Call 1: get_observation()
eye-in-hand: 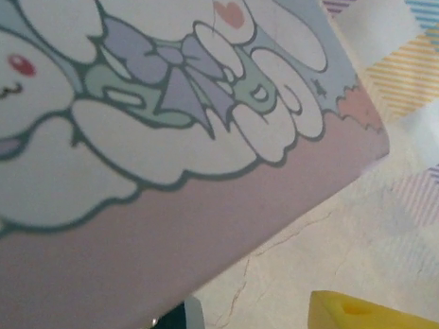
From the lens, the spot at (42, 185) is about 39 millimeters away.
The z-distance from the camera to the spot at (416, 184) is 409 millimeters.
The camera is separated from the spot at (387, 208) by 305 millimeters.
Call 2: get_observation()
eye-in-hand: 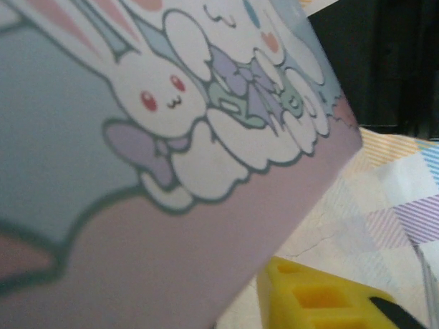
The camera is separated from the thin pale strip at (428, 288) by 479 millimeters.
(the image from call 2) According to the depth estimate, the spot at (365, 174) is 441 millimeters from the camera.
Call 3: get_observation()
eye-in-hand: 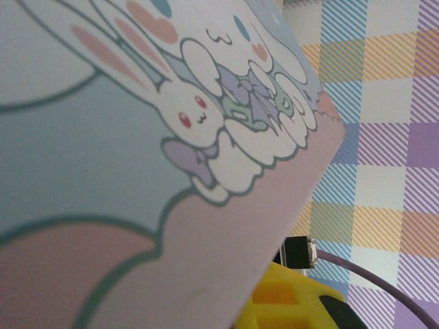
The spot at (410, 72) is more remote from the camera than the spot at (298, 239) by 328 millimeters.
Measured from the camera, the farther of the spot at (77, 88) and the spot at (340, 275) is the spot at (340, 275).
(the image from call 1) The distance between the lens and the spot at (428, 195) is 423 millimeters.
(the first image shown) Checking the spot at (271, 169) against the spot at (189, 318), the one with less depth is the spot at (271, 169).
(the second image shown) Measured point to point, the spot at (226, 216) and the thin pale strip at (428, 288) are 592 millimeters apart.
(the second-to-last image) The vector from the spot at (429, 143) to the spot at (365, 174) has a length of 176 millimeters.
